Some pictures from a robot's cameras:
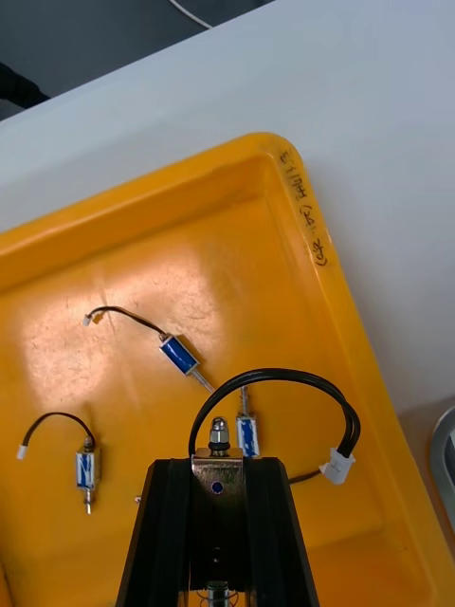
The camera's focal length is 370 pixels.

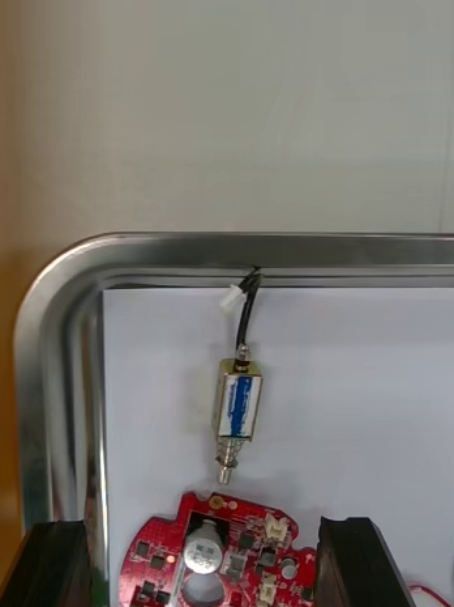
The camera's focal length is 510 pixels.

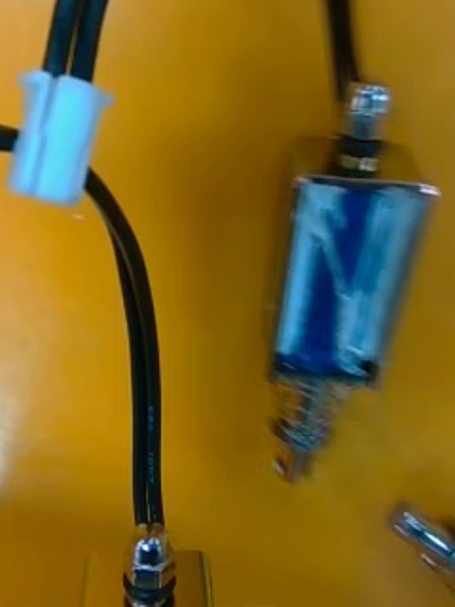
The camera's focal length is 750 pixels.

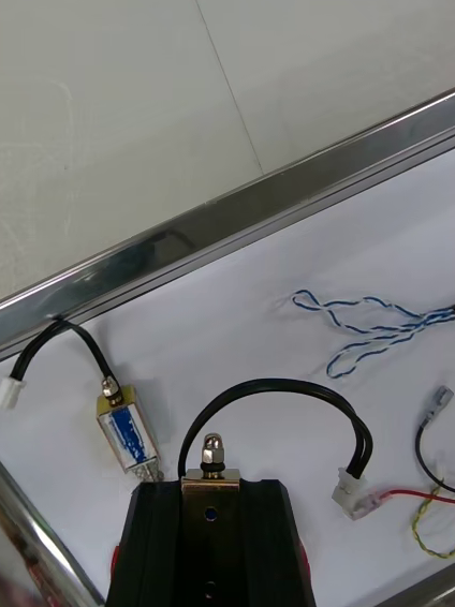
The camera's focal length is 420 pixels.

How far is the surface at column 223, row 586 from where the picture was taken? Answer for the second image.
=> 225 millimeters from the camera.
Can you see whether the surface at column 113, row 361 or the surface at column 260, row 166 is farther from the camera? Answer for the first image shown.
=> It's the surface at column 113, row 361.
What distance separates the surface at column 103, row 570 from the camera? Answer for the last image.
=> Estimated at 190 millimeters.
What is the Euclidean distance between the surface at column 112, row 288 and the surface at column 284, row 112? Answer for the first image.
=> ~197 millimeters
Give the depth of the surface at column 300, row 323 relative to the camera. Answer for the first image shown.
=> The surface at column 300, row 323 sits about 285 millimeters away.
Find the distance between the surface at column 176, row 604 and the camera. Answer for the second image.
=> About 226 millimeters from the camera.
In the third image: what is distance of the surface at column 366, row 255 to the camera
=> It's 95 millimeters away.
